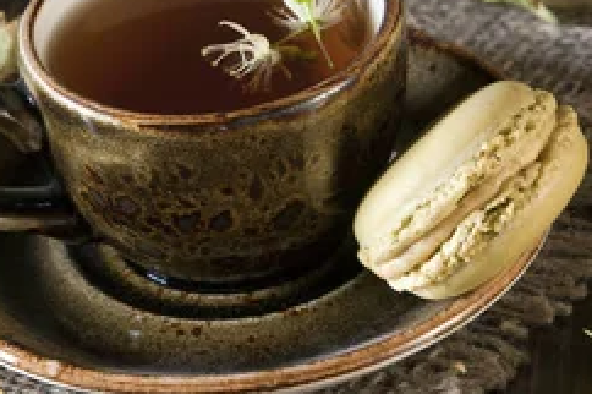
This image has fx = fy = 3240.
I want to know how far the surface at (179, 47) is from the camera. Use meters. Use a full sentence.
From the viewpoint of this photo, the surface at (179, 47) is 0.588 meters away.

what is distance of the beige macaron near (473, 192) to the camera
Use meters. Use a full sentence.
The z-distance from the camera to the beige macaron near (473, 192) is 0.558 meters.

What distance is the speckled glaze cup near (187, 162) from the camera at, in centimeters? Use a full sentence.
The distance from the camera to the speckled glaze cup near (187, 162) is 55.1 centimeters.

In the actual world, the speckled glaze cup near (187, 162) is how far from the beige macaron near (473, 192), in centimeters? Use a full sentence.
The 3D distance between the speckled glaze cup near (187, 162) and the beige macaron near (473, 192) comes to 5.0 centimeters.

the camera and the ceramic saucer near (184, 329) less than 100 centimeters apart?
yes

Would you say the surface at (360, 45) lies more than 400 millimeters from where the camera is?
yes

